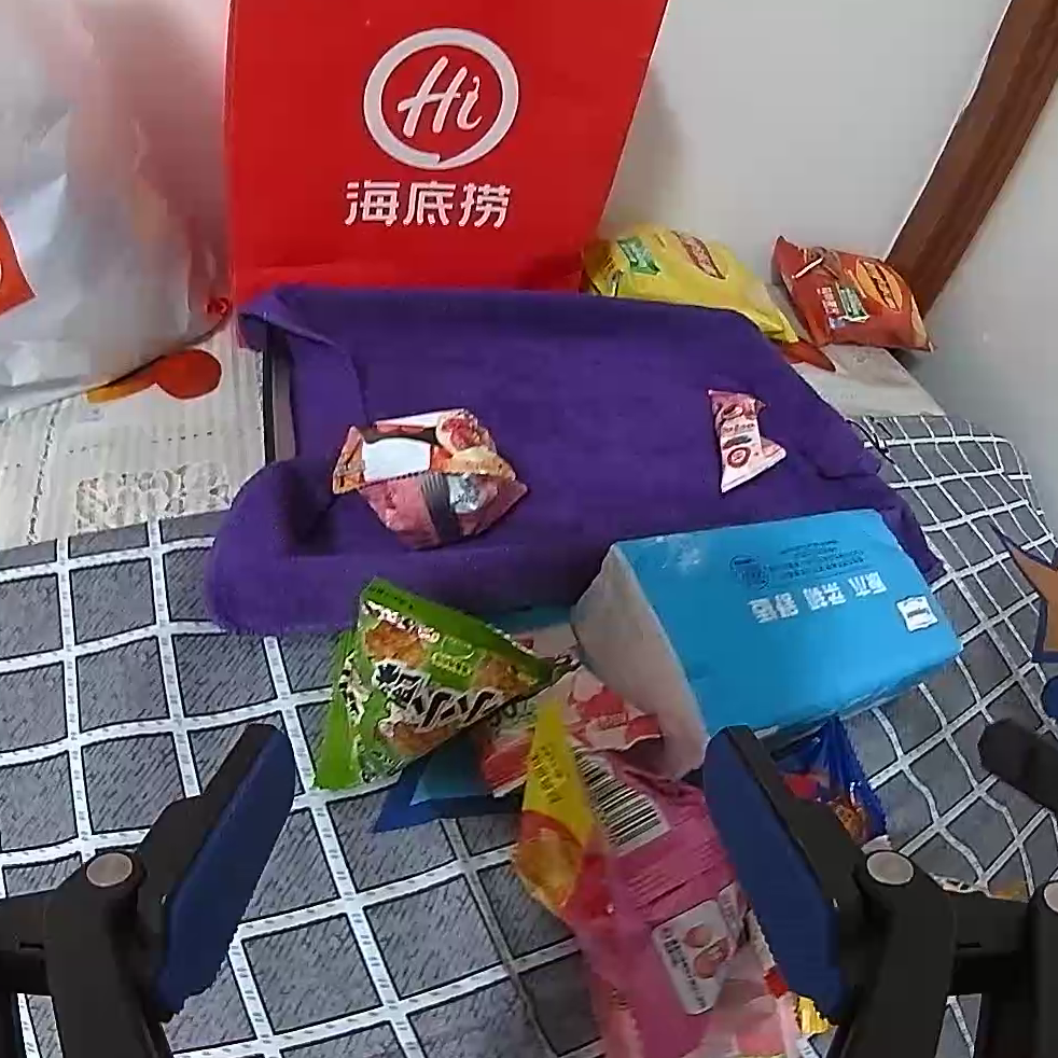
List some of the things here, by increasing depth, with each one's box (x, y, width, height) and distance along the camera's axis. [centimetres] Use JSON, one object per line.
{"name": "green snack bag", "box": [316, 580, 237, 209], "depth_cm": 19.2}
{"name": "dark blue snack bag", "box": [771, 716, 116, 131], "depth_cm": 22.0}
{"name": "small red snack packet", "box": [469, 612, 191, 183], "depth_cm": 22.4}
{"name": "blue tissue pack", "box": [573, 511, 388, 257], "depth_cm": 23.0}
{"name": "small red snack packet", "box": [332, 409, 195, 140], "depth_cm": 24.0}
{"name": "small red snack packet", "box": [709, 390, 77, 103], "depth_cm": 32.8}
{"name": "purple cloth-covered bin", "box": [206, 287, 732, 347], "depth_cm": 38.1}
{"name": "yellow chip bag", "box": [584, 226, 217, 119], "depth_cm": 44.0}
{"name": "small red snack packet", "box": [774, 238, 157, 113], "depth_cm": 52.3}

